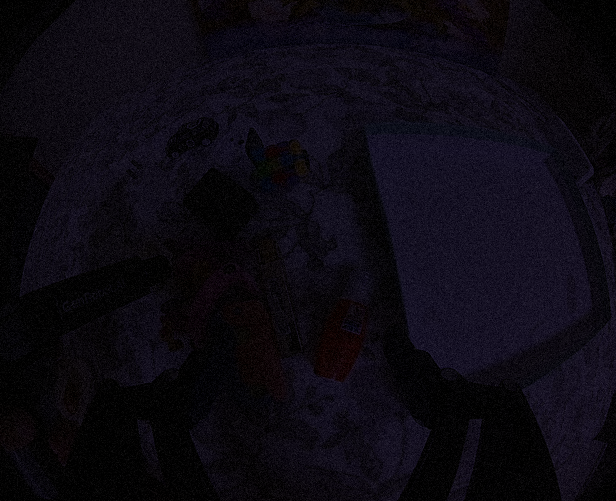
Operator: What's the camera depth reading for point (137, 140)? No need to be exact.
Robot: 0.27m
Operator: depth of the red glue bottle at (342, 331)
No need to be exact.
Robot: 0.14m
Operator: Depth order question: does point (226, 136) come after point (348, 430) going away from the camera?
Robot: yes
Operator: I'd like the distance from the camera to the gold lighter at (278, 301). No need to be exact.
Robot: 0.15m
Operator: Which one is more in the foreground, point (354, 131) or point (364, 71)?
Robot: point (354, 131)
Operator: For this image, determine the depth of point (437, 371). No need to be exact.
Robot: 0.07m
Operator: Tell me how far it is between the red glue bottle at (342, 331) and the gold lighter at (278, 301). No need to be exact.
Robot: 0.04m
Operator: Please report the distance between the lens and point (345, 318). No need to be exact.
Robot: 0.14m
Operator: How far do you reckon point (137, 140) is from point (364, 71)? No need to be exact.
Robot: 0.36m
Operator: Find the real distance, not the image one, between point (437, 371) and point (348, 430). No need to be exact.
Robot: 0.10m
